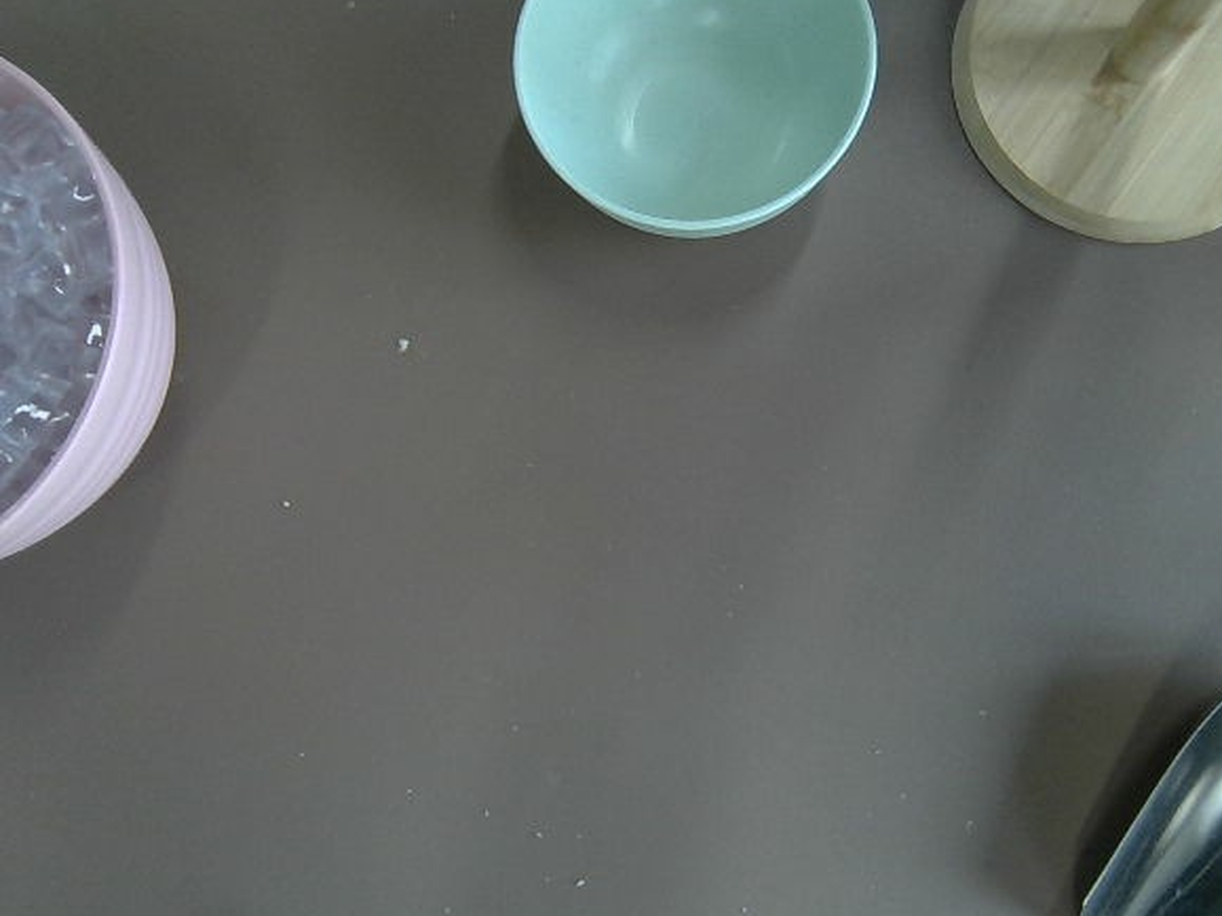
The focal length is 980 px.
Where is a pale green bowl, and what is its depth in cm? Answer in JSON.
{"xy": [691, 91], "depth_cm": 40.6}
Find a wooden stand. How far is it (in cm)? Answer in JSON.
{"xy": [1142, 96], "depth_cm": 39.5}
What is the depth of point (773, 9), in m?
0.388
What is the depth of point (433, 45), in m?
0.427
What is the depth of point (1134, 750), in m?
0.376
